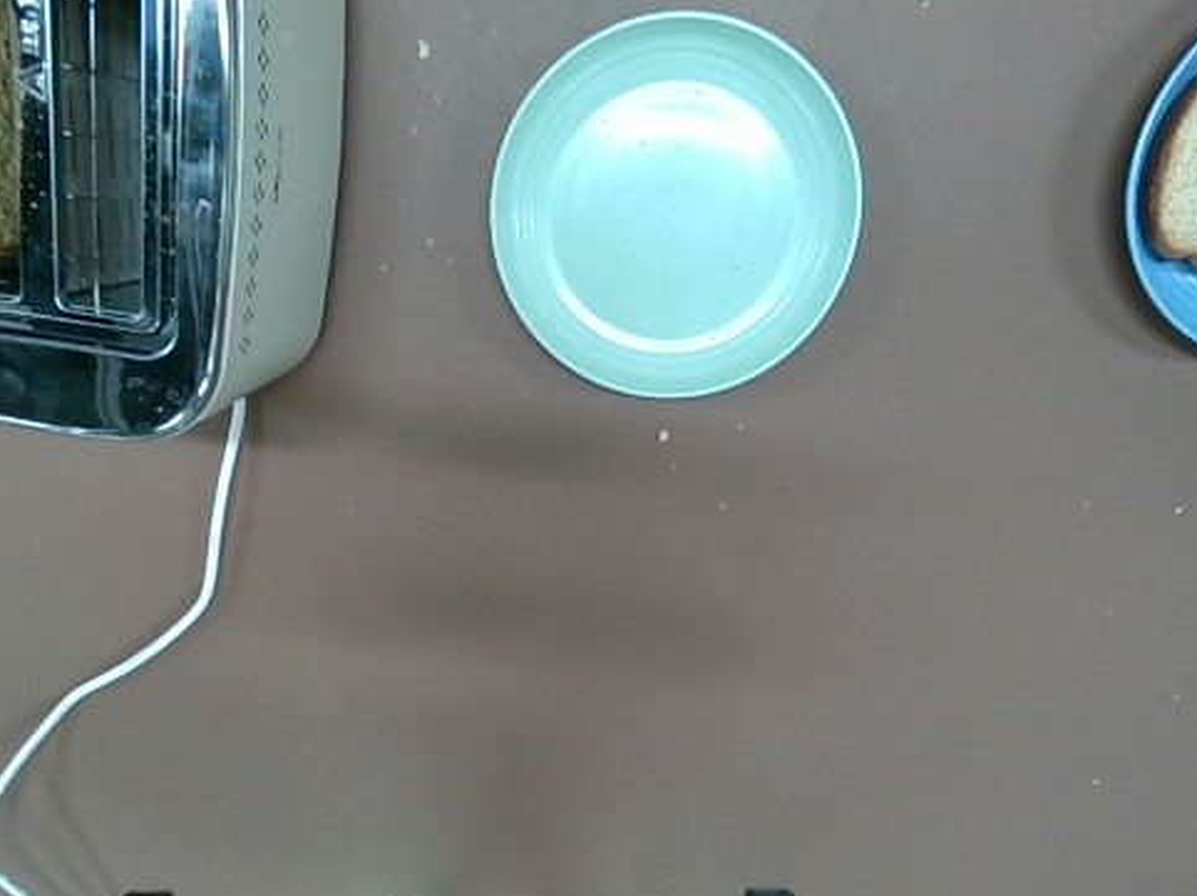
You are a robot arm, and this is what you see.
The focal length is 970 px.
estimated width of the round blue plate @ (679, 189)	19.7 cm
the toaster z-depth	36.4 cm
depth reading for the round blue plate @ (679, 189)	52.8 cm
